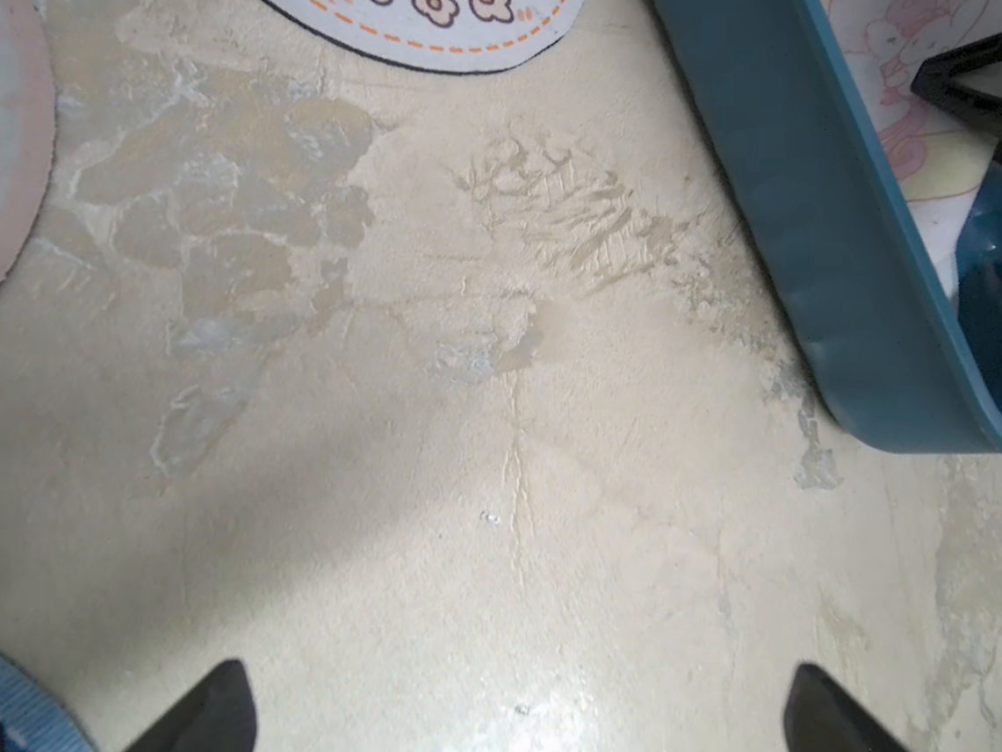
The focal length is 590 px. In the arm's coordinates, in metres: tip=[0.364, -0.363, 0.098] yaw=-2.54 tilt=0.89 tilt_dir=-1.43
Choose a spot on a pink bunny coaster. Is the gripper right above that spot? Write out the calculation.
Pink bunny coaster: at (904, 11)
Spot straight below the gripper: (398, 640)
Gap right in the image ~ 0.231 m
Gap up in the image ~ 0.271 m
Image right, in the arm's axes = (cos(yaw), sin(yaw)) = (cos(-2.54), sin(-2.54)) = (-0.824, -0.566)
Image up, in the arm's axes = (-sin(yaw), cos(yaw)) = (0.566, -0.824)
Move = gap right * image right + gap up * image up = 0.231 * (-0.824, -0.566) + 0.271 * (0.566, -0.824) = (-0.037, -0.354) m
Goal = tip + move = (0.364, -0.363) + (-0.037, -0.354) = (0.327, -0.717) m
Length of the move = sqrt((-0.037)**2 + (-0.354)**2) = 0.356 m
Lined up (within 0.02 m)? 0.356 >= 0.02, so no
